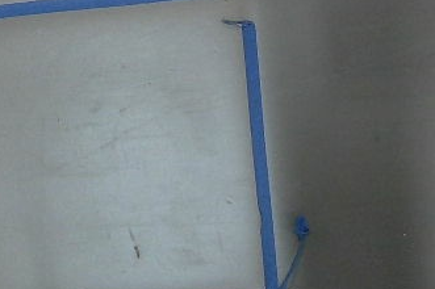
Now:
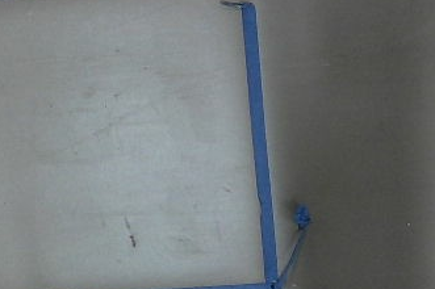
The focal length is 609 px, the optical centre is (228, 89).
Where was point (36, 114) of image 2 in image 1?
[44, 129]
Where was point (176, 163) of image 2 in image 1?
[179, 176]
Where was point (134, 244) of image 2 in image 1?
[138, 255]
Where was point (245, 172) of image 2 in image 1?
[245, 185]
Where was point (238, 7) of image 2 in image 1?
[238, 25]
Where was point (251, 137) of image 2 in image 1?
[252, 150]
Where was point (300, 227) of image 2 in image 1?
[299, 238]
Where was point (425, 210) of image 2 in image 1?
[420, 221]
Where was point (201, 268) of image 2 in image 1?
[204, 278]
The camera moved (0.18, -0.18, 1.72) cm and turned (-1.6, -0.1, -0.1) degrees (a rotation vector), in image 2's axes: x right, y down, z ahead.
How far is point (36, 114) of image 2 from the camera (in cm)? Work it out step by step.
Same point in image 1: (44, 129)
Lens distortion: small
Corrected for the turn = (44, 129) rotated by (1.6, 0.1, 0.1) degrees = (45, 112)
Shift in x = 45 − 36 = 9 px, too small to triangulate
Depth by eye ≈ 45.2 cm
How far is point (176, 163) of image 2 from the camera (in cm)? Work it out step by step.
Same point in image 1: (179, 176)
Lens distortion: small
Corrected for the turn = (179, 176) rotated by (1.6, 0.1, 0.1) degrees = (180, 159)
Shift in x = 180 − 176 = 4 px, too small to triangulate
Depth by eye ≈ 44.9 cm
